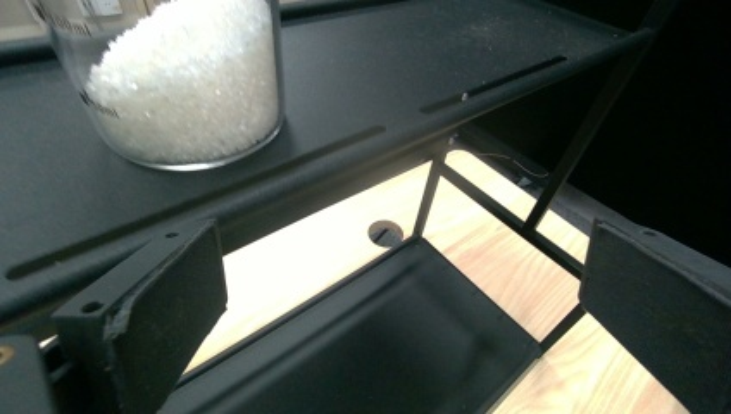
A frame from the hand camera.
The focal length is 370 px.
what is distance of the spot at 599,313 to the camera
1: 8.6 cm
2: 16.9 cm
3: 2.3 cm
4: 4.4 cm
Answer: 1
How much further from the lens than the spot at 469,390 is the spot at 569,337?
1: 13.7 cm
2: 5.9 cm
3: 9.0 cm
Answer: 2
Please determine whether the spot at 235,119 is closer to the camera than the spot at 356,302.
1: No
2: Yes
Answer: 2
